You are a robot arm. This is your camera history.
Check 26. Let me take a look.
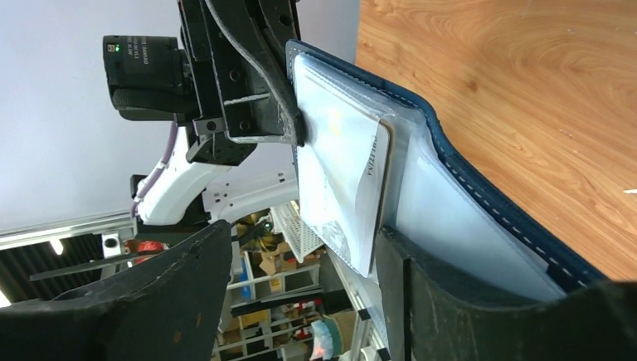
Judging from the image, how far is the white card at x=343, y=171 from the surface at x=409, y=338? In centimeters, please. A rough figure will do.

~7 cm

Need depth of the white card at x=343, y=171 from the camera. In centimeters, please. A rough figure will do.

~14 cm

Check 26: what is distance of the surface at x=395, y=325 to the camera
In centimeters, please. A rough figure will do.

~11 cm

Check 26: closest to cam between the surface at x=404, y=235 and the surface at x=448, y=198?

the surface at x=448, y=198

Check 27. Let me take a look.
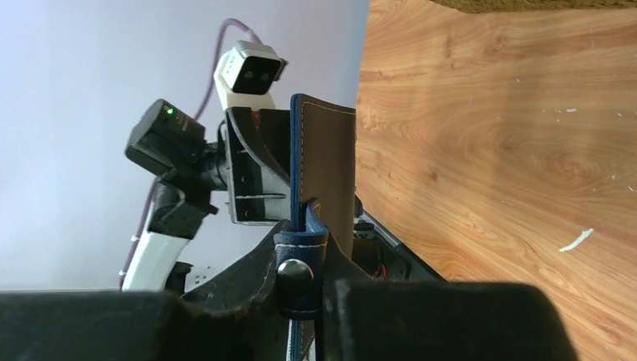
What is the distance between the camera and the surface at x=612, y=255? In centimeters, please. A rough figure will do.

~25 cm

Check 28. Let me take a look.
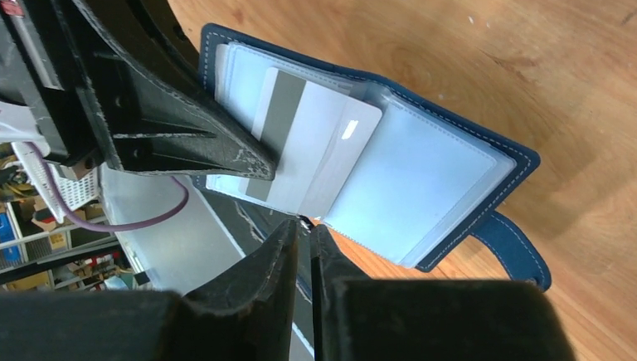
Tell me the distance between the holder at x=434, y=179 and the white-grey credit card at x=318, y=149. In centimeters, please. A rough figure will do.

~6 cm

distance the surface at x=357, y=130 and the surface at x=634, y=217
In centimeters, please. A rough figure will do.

~14 cm

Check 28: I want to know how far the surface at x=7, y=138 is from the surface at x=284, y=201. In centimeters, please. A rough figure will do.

~34 cm

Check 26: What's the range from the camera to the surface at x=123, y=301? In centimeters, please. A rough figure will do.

~7 cm

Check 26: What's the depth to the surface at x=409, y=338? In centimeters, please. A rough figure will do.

~9 cm

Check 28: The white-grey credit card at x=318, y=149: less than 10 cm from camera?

nope

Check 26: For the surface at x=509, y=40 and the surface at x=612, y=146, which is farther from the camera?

the surface at x=509, y=40

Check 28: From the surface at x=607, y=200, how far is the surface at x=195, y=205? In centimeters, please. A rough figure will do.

~47 cm

